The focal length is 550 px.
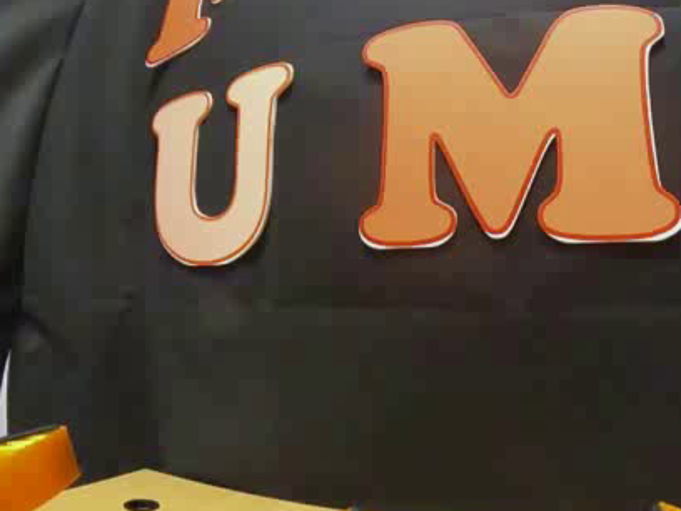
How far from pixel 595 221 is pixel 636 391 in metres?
0.202

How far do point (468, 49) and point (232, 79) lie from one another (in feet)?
1.178

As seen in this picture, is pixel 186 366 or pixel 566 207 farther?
pixel 186 366

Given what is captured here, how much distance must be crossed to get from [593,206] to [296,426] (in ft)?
1.531

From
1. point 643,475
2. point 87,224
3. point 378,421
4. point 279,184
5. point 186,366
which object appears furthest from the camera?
point 87,224

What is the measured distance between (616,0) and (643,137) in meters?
0.195

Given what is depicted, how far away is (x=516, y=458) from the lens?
51.9 cm

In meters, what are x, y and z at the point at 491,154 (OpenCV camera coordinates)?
(0.152, -0.120, 0.530)

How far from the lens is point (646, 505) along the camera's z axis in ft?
1.470

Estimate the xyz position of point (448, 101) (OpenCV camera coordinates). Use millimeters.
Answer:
(109, -193, 559)

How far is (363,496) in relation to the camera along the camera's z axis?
2.003 ft

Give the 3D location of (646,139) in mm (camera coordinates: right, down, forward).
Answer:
(289, -135, 448)

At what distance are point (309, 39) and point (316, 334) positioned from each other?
0.440 meters

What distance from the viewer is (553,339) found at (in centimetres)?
50.0

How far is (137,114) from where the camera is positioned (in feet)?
2.838

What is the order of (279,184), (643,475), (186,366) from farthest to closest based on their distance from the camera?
(186,366)
(279,184)
(643,475)

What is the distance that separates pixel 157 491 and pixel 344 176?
565 millimetres

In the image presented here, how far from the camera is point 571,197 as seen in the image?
0.486 metres

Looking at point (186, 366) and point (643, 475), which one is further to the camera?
point (186, 366)

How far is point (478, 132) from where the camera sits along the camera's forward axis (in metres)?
0.539

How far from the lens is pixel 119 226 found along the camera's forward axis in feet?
2.831

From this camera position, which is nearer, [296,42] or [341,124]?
[341,124]

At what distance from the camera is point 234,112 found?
28.90 inches
